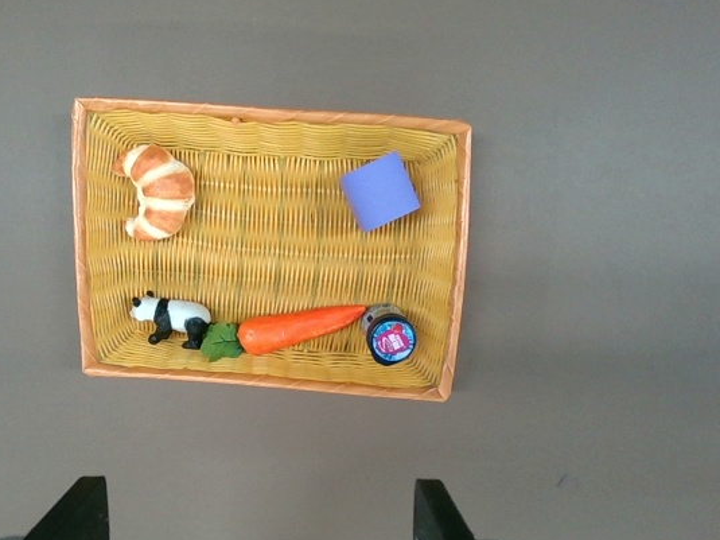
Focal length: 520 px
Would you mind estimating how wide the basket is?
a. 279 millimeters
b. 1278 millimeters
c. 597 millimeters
a

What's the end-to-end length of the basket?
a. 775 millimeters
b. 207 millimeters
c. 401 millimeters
c

